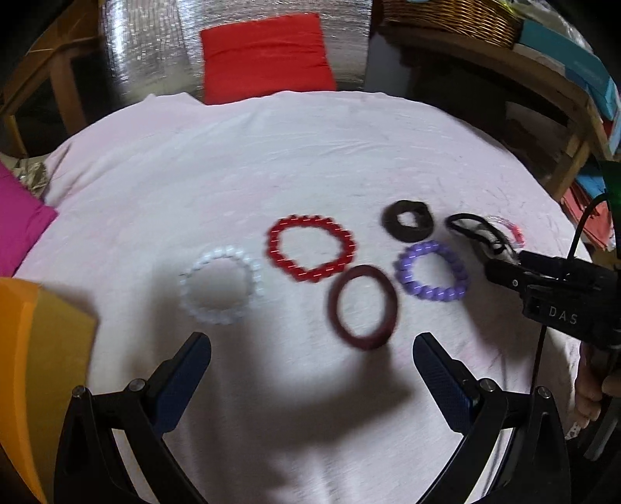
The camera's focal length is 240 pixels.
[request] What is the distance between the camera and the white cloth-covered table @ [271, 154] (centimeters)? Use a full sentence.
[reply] The scene depth at the white cloth-covered table @ [271, 154] is 26.1 cm.
